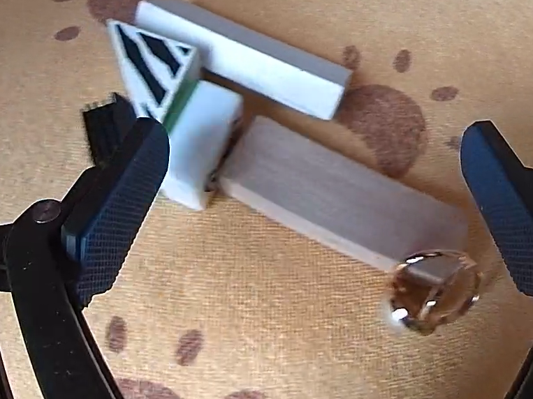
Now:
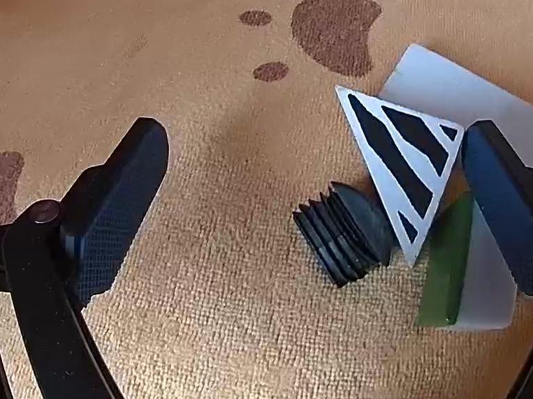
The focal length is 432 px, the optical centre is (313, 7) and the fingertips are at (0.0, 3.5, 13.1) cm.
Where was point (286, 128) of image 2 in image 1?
[72, 72]
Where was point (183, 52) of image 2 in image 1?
[12, 25]
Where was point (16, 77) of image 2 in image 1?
out of view
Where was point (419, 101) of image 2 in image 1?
[164, 29]
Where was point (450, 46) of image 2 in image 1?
[211, 2]
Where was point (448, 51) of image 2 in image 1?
[207, 5]
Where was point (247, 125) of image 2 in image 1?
[48, 71]
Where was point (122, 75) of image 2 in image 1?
out of view
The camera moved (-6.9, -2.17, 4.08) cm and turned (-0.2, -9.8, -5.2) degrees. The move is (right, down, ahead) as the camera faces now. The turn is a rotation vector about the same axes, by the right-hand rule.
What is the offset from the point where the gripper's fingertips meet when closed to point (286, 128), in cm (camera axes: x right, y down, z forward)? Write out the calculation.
Match in image 1: (72, 72)
Lens distortion: too large to triangulate
Depth ≈ 14.4 cm
Right of the camera = (x - centre x) · depth / focal length = (286 - 313) · 14.4 / 432 = -0.9 cm
Down from the camera = (y - centre y) · depth / focal length = (128 - 7) · 14.4 / 432 = 4.0 cm
Offset = (right, down, depth) - fingertips = (-0.9, 4.0, 14.4) - (0.0, 3.5, 13.1) = (-0.9, 0.5, 1.3) cm
Between the fingers? maybe
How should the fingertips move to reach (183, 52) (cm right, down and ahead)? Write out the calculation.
Match in image 1: (12, 25)
Lens distortion: too large to triangulate
Depth ≈ 16.2 cm
Right of the camera ≈ -5.0 cm
Down from the camera ≈ 1.8 cm
Offset = (right, down, depth) - fingertips = (-5.0, 1.8, 16.2) - (0.0, 3.5, 13.1) = (-5.0, -1.7, 3.1) cm
Between the fingers? no
